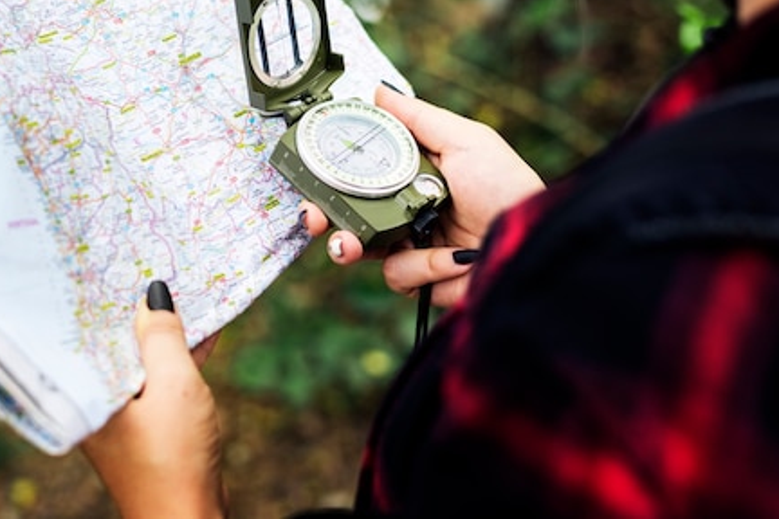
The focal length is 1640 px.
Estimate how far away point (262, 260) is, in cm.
58.8
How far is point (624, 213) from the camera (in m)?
0.396
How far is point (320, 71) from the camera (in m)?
0.638
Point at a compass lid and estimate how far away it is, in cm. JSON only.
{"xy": [287, 26], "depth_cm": 63.6}
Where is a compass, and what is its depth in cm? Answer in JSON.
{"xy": [323, 123], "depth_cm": 61.9}
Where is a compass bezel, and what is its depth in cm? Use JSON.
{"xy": [354, 179], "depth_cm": 60.3}
